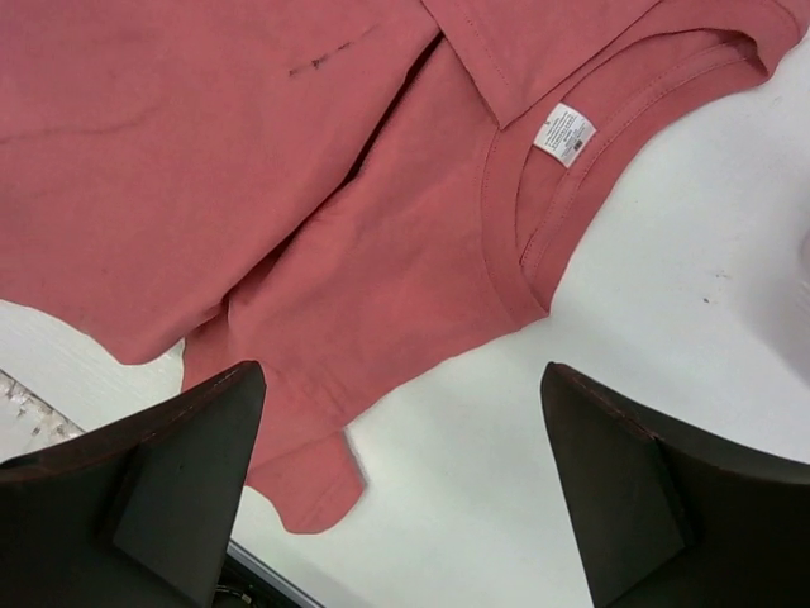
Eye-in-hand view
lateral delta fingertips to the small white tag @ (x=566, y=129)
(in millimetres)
Estimate: 90 millimetres to the right.
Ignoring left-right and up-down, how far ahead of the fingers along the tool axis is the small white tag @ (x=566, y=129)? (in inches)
Close to 6.6 inches.
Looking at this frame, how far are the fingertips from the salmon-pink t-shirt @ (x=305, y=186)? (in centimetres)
14.6 centimetres from the fingertips.
